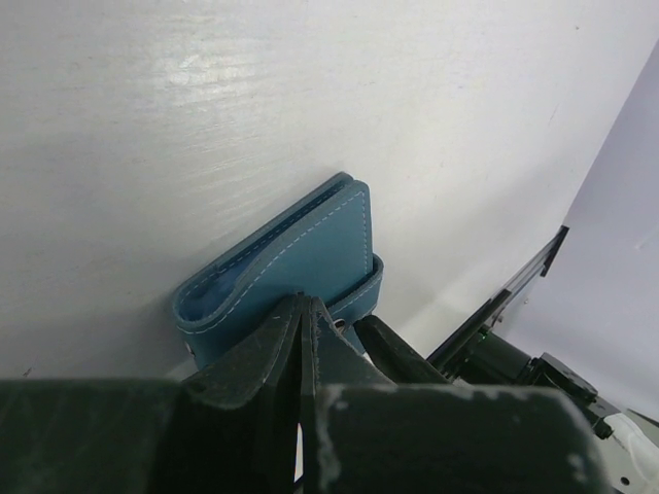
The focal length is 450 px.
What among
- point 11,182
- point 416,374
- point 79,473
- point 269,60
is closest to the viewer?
point 79,473

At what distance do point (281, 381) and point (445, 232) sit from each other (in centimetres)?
20.5

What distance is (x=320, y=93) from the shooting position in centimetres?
12.6

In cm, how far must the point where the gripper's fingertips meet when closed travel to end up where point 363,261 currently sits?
3.2

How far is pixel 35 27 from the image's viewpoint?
6.9 centimetres

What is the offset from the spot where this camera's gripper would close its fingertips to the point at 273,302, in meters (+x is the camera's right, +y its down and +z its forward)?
(-0.009, -0.001, -0.011)

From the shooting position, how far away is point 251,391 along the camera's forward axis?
69 mm

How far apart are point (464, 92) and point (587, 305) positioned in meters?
0.639

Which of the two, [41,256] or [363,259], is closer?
[41,256]

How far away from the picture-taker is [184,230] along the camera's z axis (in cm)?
11.2

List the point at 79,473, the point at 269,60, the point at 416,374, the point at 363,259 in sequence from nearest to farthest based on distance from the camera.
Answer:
the point at 79,473
the point at 269,60
the point at 416,374
the point at 363,259

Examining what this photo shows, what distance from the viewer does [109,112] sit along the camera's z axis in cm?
8.4

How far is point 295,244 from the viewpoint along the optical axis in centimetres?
13.4

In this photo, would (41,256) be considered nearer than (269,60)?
Yes

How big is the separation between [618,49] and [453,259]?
247 mm

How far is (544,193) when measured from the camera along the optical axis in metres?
0.438

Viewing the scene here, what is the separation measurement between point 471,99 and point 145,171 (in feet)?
0.523

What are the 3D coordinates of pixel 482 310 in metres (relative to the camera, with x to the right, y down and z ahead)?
(0.167, 0.069, 0.490)

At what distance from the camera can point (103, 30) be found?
3.00 inches

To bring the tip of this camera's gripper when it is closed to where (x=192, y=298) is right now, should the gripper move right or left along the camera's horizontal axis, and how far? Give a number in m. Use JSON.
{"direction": "left", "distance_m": 0.030}

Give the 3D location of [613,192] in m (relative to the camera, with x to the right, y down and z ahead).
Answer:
(0.396, -0.075, 0.629)

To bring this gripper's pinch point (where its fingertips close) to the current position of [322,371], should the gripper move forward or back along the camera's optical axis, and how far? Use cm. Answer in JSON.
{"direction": "back", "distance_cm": 6.7}

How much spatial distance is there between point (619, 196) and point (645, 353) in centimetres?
24.8

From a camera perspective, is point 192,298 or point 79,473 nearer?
point 79,473

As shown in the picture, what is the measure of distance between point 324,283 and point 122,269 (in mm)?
70

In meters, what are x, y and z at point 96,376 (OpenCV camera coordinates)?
(-0.062, 0.034, 0.116)

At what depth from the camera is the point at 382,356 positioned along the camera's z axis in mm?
159
